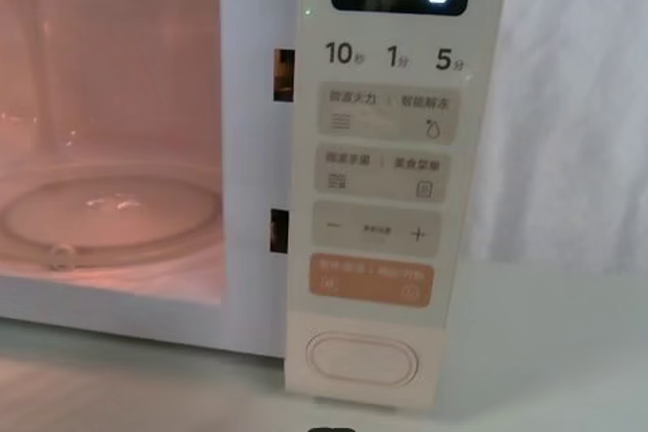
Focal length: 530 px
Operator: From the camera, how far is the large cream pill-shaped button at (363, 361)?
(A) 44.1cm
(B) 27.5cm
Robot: (B) 27.5cm
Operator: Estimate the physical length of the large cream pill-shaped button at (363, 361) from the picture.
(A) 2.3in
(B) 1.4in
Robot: (A) 2.3in
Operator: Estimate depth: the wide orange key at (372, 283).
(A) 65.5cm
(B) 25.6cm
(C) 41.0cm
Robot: (B) 25.6cm
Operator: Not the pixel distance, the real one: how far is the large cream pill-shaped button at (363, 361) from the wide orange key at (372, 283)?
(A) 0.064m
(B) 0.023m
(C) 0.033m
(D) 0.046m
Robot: (D) 0.046m
